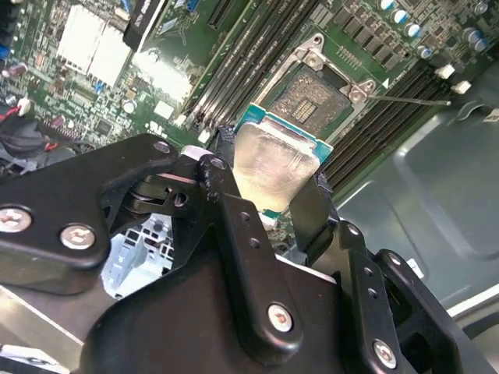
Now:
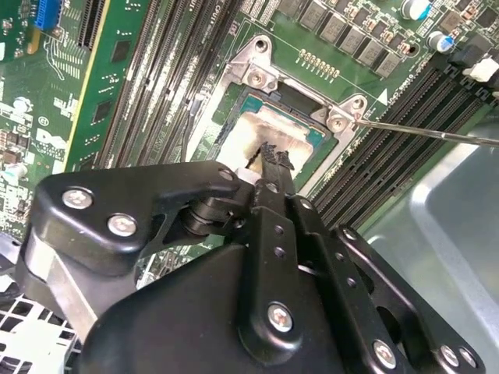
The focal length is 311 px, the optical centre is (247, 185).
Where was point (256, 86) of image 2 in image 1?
[311, 65]
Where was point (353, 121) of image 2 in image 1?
[365, 96]
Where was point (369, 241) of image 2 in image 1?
[363, 185]
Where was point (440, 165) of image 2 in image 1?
[416, 133]
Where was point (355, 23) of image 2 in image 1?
[375, 34]
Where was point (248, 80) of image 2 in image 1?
[306, 61]
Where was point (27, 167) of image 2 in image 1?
[137, 104]
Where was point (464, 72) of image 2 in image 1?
[435, 72]
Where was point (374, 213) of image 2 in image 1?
[369, 164]
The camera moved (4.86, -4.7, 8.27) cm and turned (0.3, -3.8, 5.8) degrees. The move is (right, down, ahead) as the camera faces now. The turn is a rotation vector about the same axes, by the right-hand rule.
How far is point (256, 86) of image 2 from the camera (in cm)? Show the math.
In image 1: (311, 65)
Lens distortion: small
Without the rotation = (311, 65) rotated by (-0.3, 3.8, -5.8) degrees = (320, 58)
Parallax in x = 320 - 256 = 64 px
Pixels from centre = 320 - 247 = 73 px
Depth = (focal length * move right - pixels from centre * move ahead) / parallax = (311 * 4.86 - 73 * 8.27) / 64 = (1511.46 - 603.71) / 64 = 907.75 / 64 = 14.2 cm
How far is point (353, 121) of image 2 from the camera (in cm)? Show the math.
In image 1: (365, 96)
Lens distortion: small
Without the rotation = (365, 96) rotated by (-0.3, 3.8, -5.8) degrees = (379, 83)
Parallax in y = 83 - 121 = -38 px
Pixels from centre = 83 - 185 = -102 px
Depth = (focal length * move down - pixels from centre * move ahead) / parallax = (311 * (-4.7) - (-102) * 8.27) / (-38) = (-1461.7 - (-843.54)) / (-38) = -618.16 / (-38) = 16.3 cm
